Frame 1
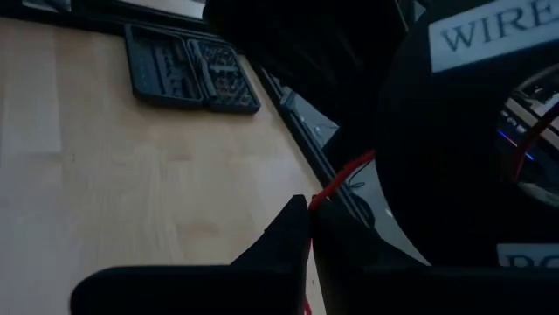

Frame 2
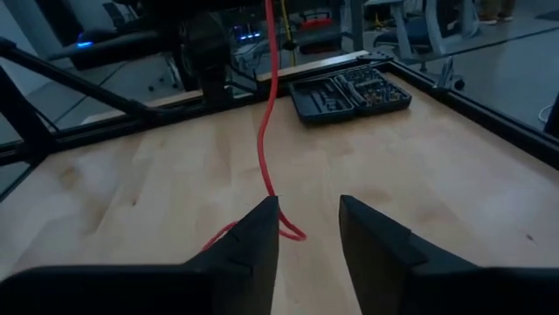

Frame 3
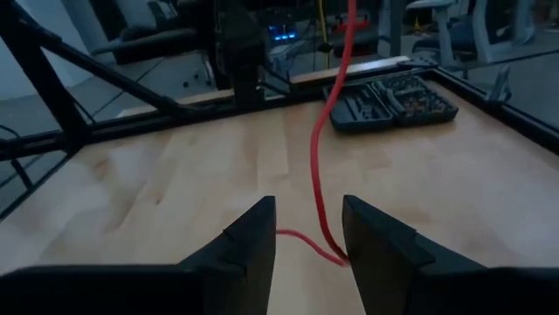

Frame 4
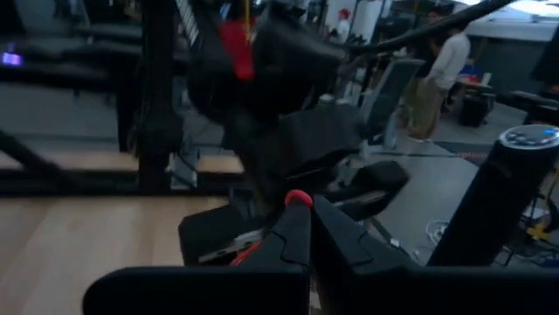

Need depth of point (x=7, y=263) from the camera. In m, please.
0.368
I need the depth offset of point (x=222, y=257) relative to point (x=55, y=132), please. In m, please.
-2.079
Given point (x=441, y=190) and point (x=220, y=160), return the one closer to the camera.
point (x=220, y=160)
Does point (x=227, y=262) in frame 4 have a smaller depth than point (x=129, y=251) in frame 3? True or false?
True.
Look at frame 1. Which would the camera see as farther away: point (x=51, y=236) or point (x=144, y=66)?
point (x=144, y=66)
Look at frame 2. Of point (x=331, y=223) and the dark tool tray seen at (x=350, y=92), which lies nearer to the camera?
point (x=331, y=223)
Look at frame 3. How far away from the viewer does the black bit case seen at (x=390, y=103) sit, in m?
0.448
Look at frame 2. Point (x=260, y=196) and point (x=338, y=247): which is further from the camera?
point (x=260, y=196)
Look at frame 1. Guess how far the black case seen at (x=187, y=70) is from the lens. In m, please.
0.425
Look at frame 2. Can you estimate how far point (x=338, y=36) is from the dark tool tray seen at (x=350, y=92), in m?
2.617
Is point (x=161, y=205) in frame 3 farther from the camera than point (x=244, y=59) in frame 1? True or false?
False.
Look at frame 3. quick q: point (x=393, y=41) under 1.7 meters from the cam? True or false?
False.
